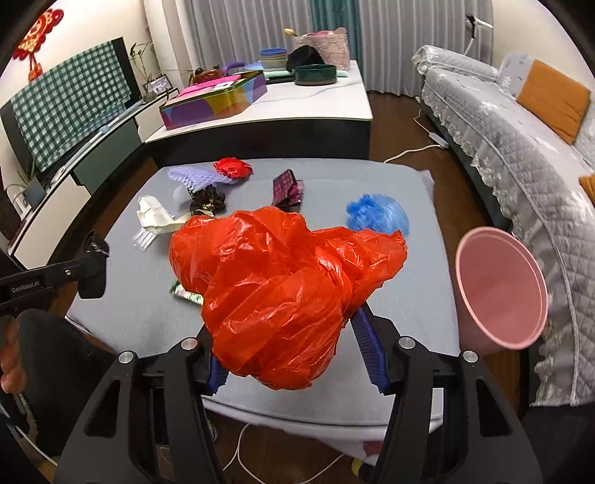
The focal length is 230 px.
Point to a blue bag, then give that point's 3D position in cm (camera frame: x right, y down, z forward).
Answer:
(378,216), at (11.4, -4.0, 31.0)

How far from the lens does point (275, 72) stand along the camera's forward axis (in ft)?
2.253

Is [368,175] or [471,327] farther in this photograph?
[368,175]

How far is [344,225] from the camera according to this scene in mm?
344

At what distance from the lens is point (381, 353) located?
0.071 metres

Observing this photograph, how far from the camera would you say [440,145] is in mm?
1025

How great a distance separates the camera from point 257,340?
2.49 inches

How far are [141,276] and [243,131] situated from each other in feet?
1.174

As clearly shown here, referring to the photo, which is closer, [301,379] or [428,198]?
[301,379]

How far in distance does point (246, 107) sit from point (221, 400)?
58.9 centimetres

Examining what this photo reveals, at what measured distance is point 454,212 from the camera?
2.421 ft

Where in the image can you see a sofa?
(521,142)

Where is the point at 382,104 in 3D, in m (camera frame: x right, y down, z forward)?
(0.695, -1.136, 1.515)

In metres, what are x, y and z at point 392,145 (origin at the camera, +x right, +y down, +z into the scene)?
(0.508, -0.530, 1.067)

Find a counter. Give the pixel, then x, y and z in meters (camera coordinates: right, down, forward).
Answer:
(298, 101), at (0.002, -0.348, 0.478)

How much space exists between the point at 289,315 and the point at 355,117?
0.426m

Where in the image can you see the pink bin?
[500,290]

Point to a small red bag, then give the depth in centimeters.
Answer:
(232, 168), 41.5 centimeters

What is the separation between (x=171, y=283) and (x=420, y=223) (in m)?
0.405

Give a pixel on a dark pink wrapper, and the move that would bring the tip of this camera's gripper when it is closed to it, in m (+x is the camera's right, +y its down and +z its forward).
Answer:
(286,186), offset (-0.019, -0.135, 0.253)

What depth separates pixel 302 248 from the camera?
8.9 centimetres

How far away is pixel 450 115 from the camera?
0.861m

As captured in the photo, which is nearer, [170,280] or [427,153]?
[170,280]
